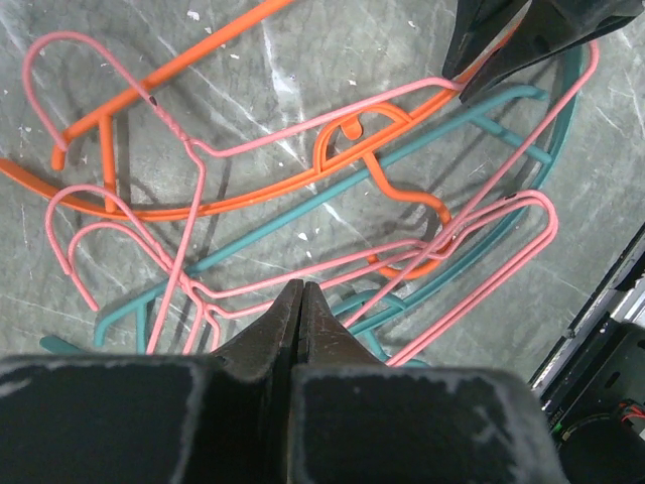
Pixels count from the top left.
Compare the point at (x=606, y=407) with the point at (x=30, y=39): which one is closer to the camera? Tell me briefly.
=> The point at (x=30, y=39), by the look of it.
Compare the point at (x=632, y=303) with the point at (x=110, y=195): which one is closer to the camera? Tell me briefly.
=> The point at (x=110, y=195), by the look of it.
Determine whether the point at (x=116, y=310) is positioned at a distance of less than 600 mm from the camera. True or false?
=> True.
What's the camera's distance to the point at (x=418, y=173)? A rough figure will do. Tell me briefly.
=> 255 mm or so.
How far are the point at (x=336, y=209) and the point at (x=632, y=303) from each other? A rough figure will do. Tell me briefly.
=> I get 235 mm.
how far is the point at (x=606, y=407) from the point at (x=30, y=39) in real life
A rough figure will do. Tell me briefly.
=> roughly 463 mm
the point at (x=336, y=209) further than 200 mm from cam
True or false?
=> True.
